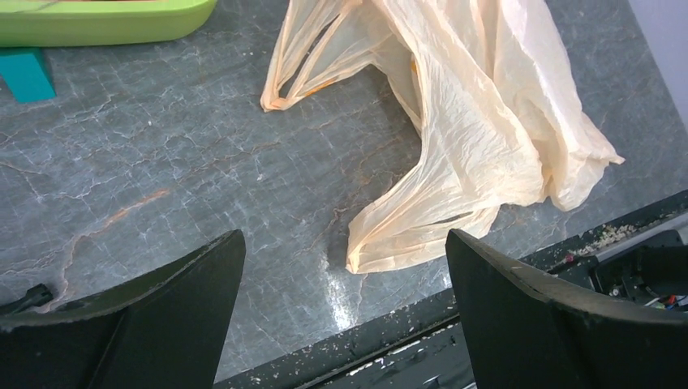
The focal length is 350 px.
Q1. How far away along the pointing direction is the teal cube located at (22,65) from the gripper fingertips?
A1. The teal cube located at (22,65) is 171 mm ahead.

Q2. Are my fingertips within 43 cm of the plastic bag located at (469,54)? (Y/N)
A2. Y.

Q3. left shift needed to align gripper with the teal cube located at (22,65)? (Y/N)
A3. Y.

